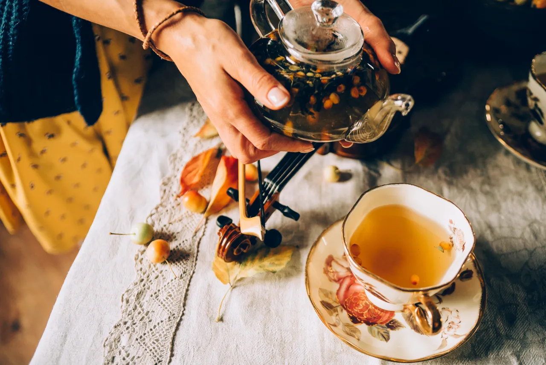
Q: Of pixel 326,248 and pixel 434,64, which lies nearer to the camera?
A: pixel 326,248
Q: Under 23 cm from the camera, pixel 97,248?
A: No.
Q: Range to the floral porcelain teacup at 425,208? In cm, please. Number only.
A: 33.9
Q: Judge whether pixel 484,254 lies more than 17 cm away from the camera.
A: Yes.
